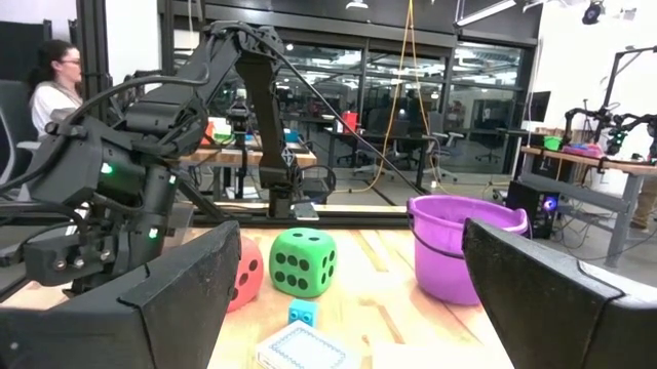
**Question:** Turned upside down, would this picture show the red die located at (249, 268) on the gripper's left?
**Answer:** no

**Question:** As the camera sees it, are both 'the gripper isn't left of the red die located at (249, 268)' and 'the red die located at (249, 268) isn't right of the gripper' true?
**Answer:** yes

